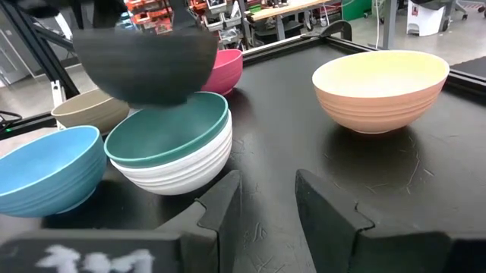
Q1. If I want the jaws centered on the black bowl at (146, 61) vertically in the wrist view, how far up or down do I go (centimeters)? A rough figure will do.
A1. up by 4 centimetres

Q2. Relative to the TCP, is the dark green bowl at (168, 131) off to the right? True or false?
A2. false

Q3. Where does the black bowl at (146, 61) sit laterally compared with the fingertips (centimeters)? A rough figure will do.
A3. left by 10 centimetres

Q4. Which way must you shift to be aligned with the white bowl at (186, 171): left or right?
A4. left

